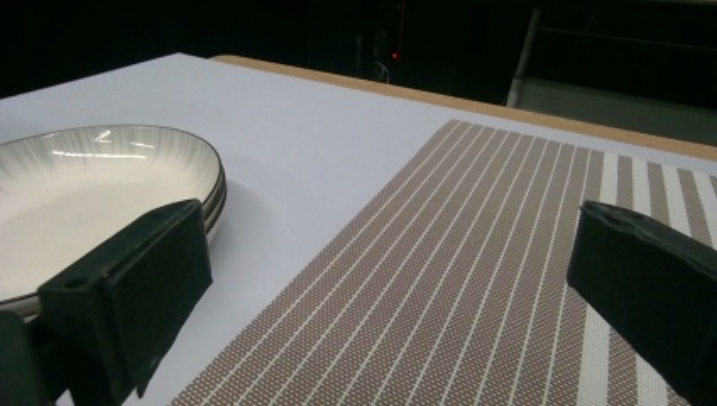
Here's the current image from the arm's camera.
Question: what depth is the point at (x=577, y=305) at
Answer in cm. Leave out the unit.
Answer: 19.9

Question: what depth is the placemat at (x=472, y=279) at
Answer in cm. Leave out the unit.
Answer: 21.4

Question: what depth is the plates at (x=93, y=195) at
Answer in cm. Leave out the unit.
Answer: 26.2

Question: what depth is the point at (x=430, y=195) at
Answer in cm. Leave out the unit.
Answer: 28.5

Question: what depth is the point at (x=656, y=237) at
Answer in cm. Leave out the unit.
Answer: 6.6

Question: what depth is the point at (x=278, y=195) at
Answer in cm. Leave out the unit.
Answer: 28.6

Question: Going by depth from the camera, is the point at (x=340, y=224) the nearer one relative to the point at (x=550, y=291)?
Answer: no

